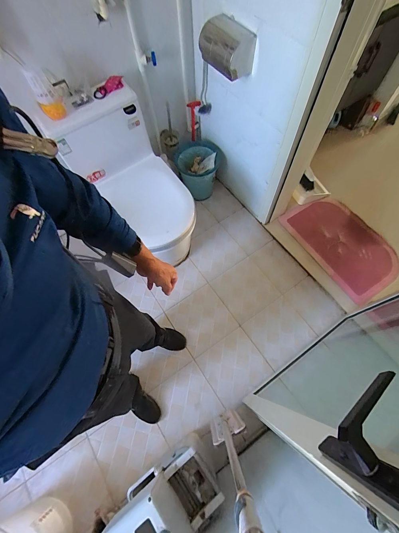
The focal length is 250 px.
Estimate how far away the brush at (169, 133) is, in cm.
143.9
